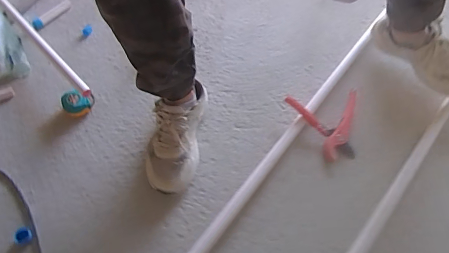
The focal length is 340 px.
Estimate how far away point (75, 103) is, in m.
0.82
